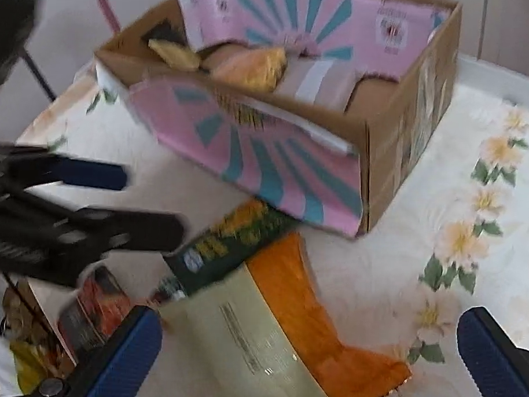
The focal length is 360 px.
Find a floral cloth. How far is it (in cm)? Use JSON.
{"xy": [513, 216], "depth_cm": 22.7}
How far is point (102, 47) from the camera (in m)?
0.297
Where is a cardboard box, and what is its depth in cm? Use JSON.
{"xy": [330, 169], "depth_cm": 19.5}
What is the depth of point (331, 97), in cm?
28.0
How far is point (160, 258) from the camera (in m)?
0.255
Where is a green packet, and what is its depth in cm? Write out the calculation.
Position in the image: (220, 250)
Edges: (177, 278), (277, 210)
Apparent size = √((277 − 177)² + (278 − 210)²) = 121 px
Real size ≈ 8.2 cm
Depth = focal length × real size / apparent size = 360 × 8.2 / 121 = 24.4 cm
